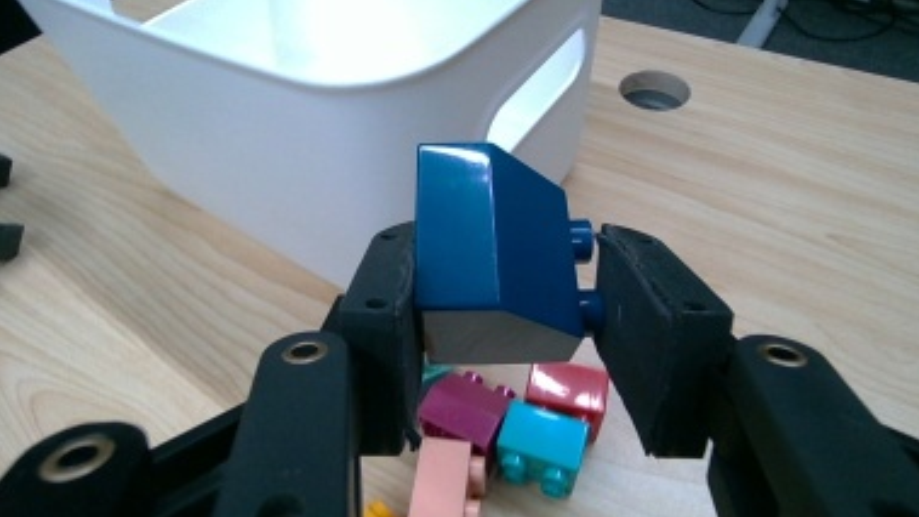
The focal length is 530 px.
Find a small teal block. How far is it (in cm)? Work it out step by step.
Location: (544, 438)
Endpoints: (499, 436), (580, 463)
Size in pixels = sqrt((580 - 499)^2 + (463 - 436)^2) = 85 px
True size ≈ 3.1 cm
Depth = focal length * true size / size in pixels = 530 * 3.1 / 85 = 19.3 cm
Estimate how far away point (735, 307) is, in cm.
26.3
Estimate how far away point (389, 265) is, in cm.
8.6
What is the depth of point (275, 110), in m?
0.171
